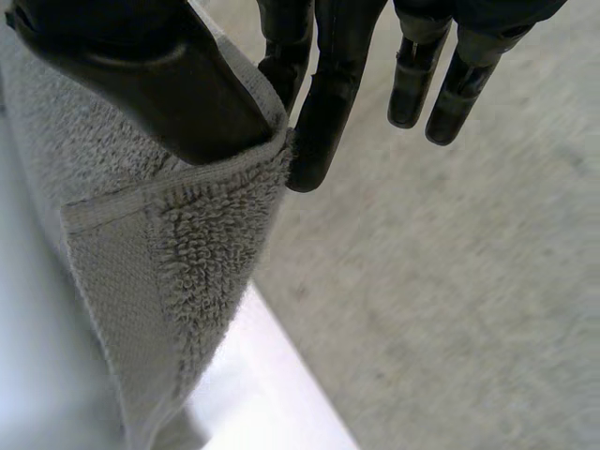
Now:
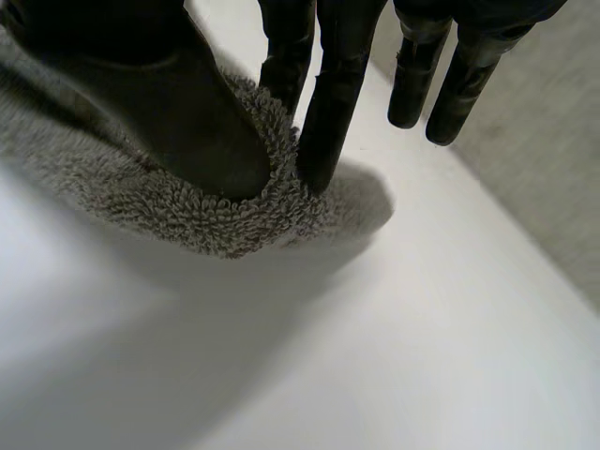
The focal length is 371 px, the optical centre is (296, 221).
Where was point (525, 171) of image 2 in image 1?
[322, 331]
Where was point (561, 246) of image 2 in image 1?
[346, 403]
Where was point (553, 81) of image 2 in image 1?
[342, 260]
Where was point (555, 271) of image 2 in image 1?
[340, 428]
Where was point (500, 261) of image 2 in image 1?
[280, 430]
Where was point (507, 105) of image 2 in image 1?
[310, 273]
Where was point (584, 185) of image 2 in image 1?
[363, 350]
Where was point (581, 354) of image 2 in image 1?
out of view
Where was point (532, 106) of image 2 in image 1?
[327, 277]
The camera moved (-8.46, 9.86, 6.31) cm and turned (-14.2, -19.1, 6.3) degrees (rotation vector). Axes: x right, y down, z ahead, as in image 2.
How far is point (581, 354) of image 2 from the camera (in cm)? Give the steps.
In image 1: out of view, so can't triangulate
Depth by eye ≈ 45.3 cm
